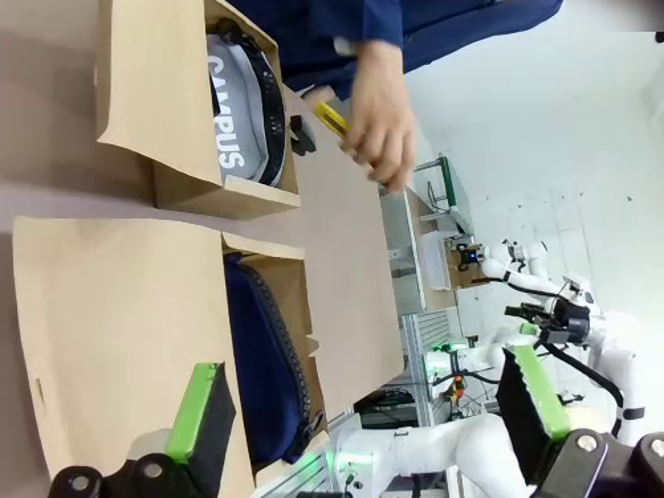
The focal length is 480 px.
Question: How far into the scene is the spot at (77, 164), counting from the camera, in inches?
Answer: 15.2 inches.

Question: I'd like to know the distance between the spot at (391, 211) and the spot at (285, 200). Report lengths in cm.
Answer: 187.8 centimetres.

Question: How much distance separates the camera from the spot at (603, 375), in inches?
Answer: 36.6 inches.

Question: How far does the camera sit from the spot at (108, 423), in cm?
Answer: 28.3 centimetres.

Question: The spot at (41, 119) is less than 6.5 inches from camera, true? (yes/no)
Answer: No.

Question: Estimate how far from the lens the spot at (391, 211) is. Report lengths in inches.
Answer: 94.7 inches.

